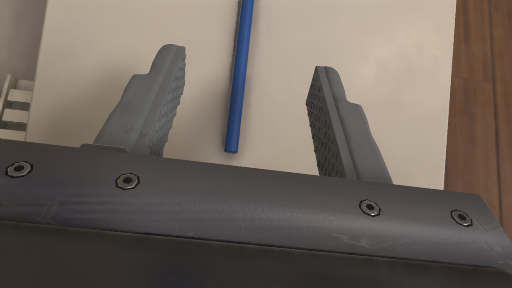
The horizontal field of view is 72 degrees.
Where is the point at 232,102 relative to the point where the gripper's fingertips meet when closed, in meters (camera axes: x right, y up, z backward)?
(-0.014, -0.001, -0.093)

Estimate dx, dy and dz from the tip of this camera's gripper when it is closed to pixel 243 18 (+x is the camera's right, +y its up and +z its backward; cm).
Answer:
(-0.6, 6.4, -10.7)

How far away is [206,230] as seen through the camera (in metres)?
0.065

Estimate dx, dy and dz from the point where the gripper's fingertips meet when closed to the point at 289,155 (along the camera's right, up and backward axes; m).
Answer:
(0.028, -0.040, -0.099)

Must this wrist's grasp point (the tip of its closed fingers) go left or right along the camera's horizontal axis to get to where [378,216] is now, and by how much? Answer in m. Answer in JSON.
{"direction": "right", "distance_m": 0.029}

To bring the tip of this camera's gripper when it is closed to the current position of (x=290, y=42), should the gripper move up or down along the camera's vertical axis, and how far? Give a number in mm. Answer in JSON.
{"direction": "up", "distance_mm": 49}

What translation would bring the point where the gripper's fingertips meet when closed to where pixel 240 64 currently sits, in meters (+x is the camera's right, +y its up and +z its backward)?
(-0.008, 0.027, -0.098)

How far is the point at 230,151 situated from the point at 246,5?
11.4 centimetres

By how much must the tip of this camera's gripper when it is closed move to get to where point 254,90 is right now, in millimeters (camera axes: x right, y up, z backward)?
(2, 9, -106)

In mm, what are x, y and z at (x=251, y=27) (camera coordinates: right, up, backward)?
(-3, 90, -272)

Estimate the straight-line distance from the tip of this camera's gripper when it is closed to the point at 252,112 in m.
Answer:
0.102

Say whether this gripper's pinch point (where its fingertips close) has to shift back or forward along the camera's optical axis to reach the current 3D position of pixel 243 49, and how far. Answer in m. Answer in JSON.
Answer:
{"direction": "forward", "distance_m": 0.101}

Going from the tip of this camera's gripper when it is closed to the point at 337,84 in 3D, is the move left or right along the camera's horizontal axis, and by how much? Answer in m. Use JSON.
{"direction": "right", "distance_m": 0.037}

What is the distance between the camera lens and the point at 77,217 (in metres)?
0.063

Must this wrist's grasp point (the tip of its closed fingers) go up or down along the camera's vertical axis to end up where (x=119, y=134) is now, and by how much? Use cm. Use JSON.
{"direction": "down", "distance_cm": 2.8}

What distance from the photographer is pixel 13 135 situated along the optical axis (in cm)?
33.2

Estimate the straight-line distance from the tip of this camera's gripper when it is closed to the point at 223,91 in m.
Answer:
0.105

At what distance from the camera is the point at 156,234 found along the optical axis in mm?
64
